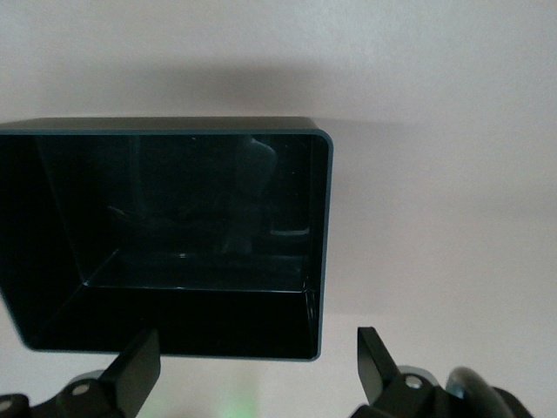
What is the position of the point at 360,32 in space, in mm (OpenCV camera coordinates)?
(74, -165, 310)

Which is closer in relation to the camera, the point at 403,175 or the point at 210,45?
the point at 210,45

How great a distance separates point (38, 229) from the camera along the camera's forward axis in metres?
0.36

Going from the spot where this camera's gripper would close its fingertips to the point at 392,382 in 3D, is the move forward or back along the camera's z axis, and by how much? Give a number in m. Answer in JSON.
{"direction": "back", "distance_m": 0.057}

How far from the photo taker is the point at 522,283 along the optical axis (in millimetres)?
417

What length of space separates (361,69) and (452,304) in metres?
0.32

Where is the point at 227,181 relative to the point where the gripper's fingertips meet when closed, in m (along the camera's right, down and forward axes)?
(-0.049, -0.092, 0.217)

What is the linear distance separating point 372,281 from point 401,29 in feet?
0.94

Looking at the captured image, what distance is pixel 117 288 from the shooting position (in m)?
0.45

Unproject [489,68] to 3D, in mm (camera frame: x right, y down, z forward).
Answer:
(198, -135, 316)

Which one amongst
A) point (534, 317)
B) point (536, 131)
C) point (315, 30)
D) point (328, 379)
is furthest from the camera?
point (328, 379)

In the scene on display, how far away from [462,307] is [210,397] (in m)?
0.41

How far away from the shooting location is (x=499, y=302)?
431 millimetres

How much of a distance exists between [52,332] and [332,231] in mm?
335

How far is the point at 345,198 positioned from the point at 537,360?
1.227ft

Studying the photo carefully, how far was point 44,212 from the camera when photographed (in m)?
0.37

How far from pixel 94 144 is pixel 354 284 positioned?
35.0 centimetres

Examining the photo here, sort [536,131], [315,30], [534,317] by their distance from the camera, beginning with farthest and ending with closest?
[534,317], [536,131], [315,30]

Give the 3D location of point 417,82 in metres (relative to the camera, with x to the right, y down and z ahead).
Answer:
(0.133, -0.125, 0.325)

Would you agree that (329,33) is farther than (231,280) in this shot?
No

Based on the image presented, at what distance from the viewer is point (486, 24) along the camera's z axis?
0.30 meters

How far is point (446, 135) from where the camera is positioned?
0.34 metres

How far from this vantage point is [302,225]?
0.40 m

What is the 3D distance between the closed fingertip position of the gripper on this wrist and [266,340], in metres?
0.21

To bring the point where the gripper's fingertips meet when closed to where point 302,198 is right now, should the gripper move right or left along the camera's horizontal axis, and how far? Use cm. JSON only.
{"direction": "right", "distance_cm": 3.5}

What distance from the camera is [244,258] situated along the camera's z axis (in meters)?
0.42
